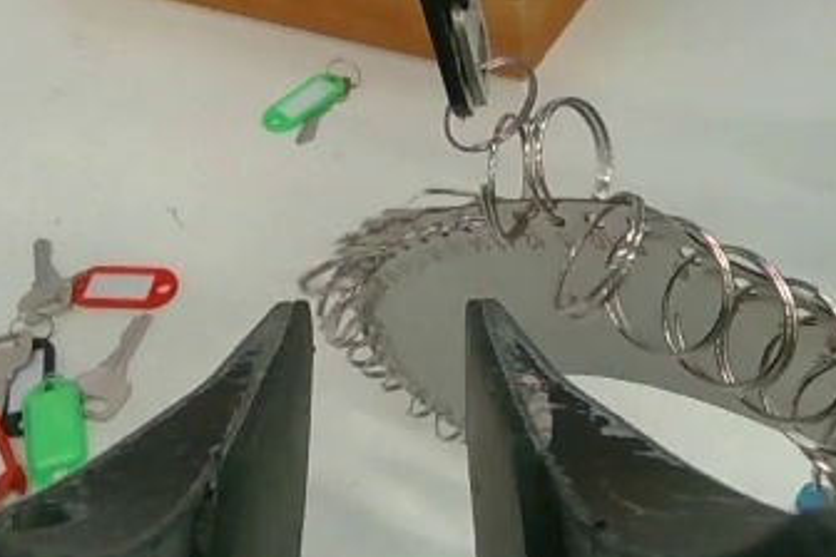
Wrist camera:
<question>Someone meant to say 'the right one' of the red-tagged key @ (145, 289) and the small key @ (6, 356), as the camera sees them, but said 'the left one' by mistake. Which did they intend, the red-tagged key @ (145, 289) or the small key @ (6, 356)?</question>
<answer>the red-tagged key</answer>
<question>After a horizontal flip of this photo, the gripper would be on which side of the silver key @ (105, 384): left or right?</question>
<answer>left</answer>
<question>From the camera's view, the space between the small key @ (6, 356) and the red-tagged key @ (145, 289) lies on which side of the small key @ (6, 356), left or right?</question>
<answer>right</answer>
